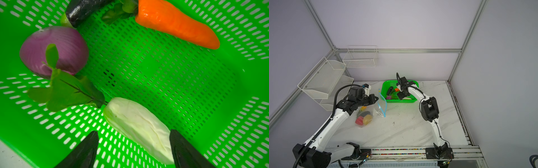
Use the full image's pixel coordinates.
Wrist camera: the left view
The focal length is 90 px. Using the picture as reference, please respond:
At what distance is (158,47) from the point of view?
170 mm

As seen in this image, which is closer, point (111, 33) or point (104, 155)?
point (104, 155)

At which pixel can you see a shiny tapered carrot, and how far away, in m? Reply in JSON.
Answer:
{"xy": [174, 23], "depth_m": 0.145}

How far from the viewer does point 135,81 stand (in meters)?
0.174

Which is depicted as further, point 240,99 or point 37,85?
point 240,99

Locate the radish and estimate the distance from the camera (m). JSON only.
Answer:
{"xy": [138, 127], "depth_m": 0.132}

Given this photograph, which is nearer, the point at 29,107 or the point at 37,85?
the point at 29,107

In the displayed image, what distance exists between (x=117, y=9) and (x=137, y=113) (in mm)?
160

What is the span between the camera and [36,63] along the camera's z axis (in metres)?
0.116

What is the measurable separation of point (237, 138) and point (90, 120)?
9.19 inches

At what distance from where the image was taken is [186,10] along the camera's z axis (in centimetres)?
15.8

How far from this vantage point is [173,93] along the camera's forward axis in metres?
0.174

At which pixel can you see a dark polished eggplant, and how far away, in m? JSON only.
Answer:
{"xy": [83, 10], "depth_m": 0.143}

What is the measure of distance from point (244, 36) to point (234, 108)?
0.113 metres

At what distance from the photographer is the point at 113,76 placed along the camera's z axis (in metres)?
0.173

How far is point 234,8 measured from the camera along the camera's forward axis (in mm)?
133

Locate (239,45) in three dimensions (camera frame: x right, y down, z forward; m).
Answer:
(0.175, -0.055, 0.154)

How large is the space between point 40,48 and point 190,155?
0.181 m

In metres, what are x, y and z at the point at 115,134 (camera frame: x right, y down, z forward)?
(-0.030, 0.085, 0.159)

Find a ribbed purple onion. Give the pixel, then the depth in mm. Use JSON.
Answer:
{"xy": [61, 47], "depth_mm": 121}

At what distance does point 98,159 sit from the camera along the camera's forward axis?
0.410 ft
